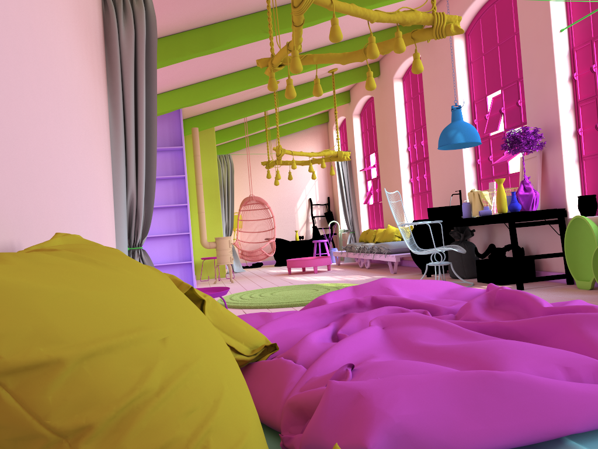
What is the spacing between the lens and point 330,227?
14.3 meters

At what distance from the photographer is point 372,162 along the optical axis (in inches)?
491

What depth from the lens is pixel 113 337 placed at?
33.8 inches

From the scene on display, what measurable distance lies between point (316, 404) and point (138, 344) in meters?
0.48

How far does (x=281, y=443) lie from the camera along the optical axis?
120cm

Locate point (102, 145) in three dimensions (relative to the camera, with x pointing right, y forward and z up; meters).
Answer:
(-1.32, 3.47, 0.57)

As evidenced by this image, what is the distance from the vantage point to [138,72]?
12.9 feet

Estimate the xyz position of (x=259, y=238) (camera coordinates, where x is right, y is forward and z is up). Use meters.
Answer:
(-1.08, 14.15, -0.21)

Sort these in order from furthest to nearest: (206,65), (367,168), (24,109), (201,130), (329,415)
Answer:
1. (367,168)
2. (201,130)
3. (206,65)
4. (24,109)
5. (329,415)

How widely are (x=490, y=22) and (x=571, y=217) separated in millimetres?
3065

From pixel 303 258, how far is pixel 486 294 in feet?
28.2

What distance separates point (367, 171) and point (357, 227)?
136 cm

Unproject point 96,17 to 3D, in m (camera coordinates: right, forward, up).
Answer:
(-1.42, 3.63, 1.49)

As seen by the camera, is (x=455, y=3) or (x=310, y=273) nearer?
(x=455, y=3)

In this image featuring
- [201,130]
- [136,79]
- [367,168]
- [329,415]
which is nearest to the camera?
[329,415]

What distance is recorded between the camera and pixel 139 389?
2.78 ft

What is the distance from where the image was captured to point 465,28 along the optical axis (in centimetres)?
755

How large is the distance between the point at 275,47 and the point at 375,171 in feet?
18.7

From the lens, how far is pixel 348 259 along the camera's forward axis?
41.1 feet

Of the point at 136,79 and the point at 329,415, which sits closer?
the point at 329,415

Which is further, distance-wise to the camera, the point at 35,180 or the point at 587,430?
the point at 35,180

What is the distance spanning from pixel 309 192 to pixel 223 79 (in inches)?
272

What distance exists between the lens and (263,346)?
67.7 inches
